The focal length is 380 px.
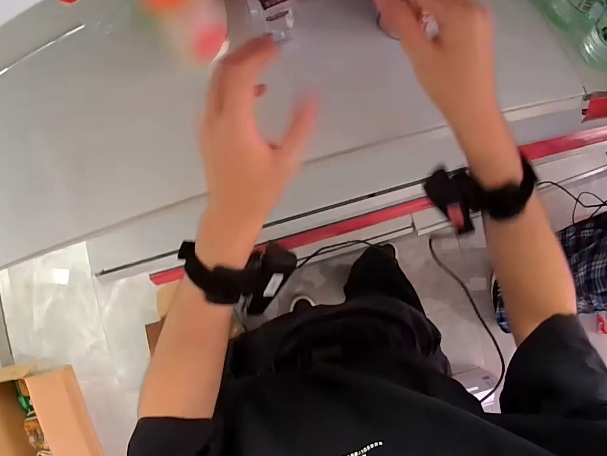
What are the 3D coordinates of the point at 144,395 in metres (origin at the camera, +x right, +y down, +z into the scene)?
(-0.151, 0.164, 0.320)

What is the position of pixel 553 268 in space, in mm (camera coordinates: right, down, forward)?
(242, 37, 305)

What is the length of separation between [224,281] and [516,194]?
25.9 cm

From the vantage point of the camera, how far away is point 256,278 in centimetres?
33.3

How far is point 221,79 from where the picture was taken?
0.848 ft

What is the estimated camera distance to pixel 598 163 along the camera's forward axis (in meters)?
1.47

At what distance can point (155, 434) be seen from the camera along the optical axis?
1.006 feet

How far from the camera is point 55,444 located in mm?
1053

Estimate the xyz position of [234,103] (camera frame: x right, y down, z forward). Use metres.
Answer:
(-0.047, -0.089, 0.257)

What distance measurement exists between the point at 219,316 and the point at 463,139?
25.7cm

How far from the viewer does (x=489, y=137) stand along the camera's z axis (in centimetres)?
25.8

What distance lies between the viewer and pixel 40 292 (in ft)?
5.09

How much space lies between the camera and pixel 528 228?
0.30 m

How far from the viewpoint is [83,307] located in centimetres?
152.2

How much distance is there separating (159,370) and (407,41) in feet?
1.15
